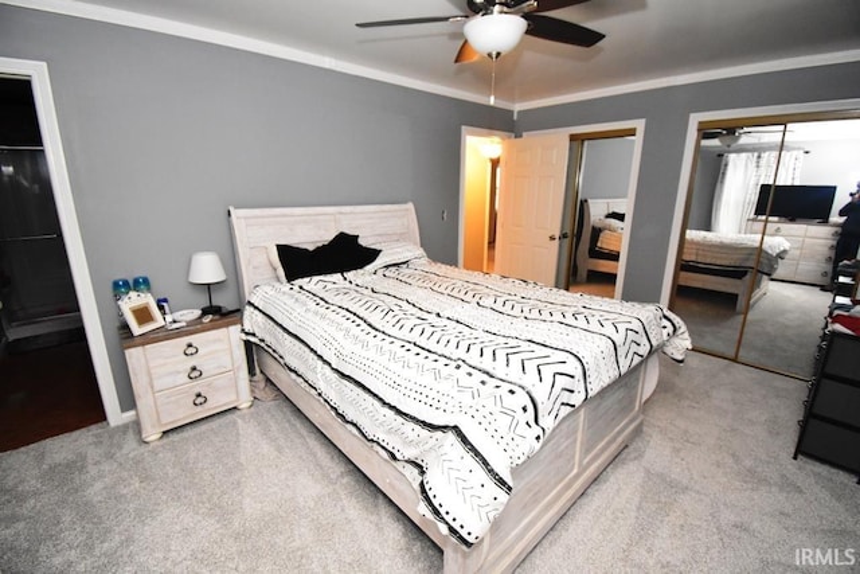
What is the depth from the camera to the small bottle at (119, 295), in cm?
230.9
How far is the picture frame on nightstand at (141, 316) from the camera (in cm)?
225.2
